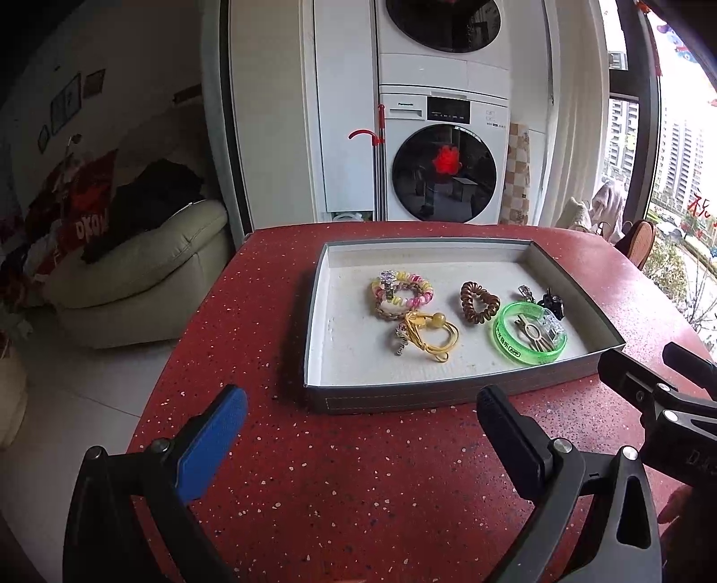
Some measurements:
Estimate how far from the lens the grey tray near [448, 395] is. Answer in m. It's about 0.178 meters away.
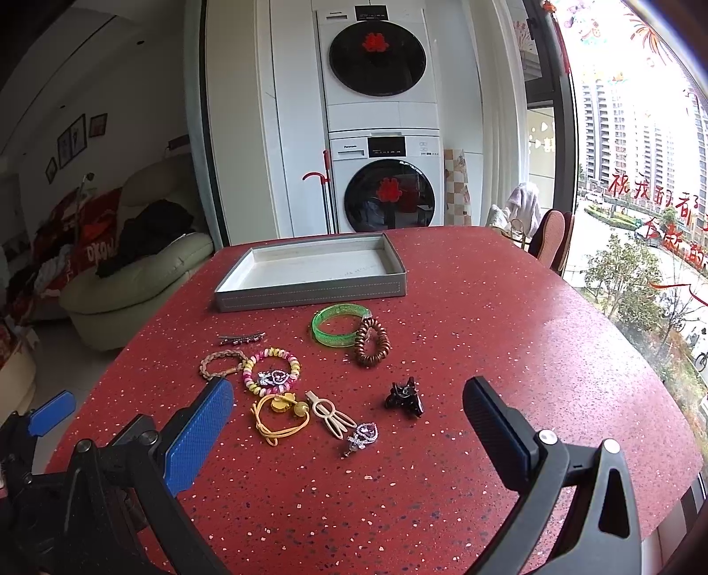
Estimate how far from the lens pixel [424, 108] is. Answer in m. It's about 1.111 meters away.
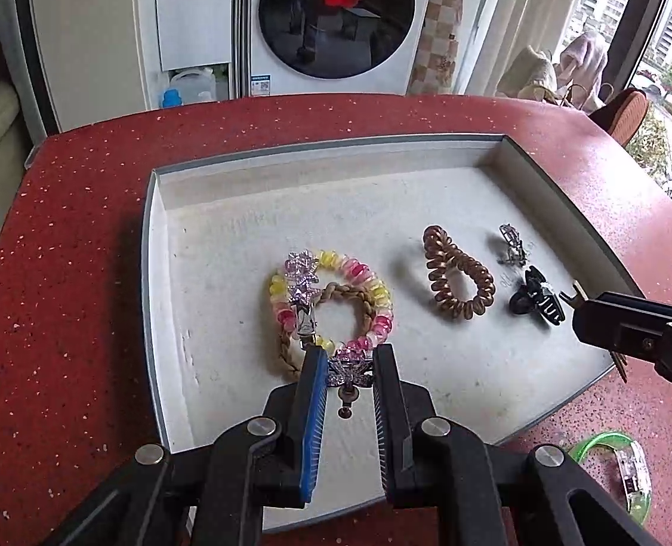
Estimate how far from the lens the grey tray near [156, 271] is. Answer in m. It's about 0.184 meters away.
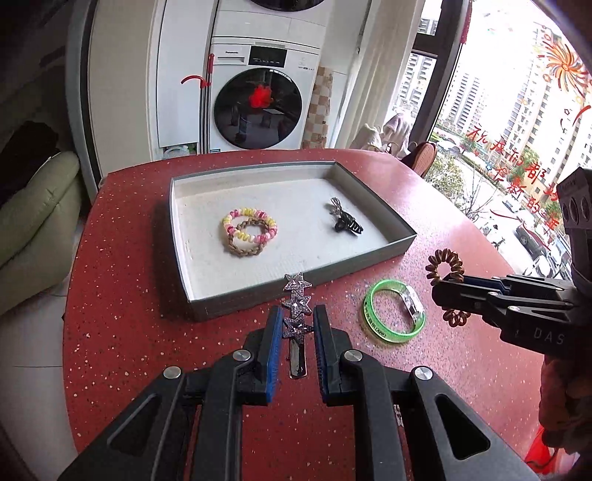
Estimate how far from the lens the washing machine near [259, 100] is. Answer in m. It's about 1.014 meters away.
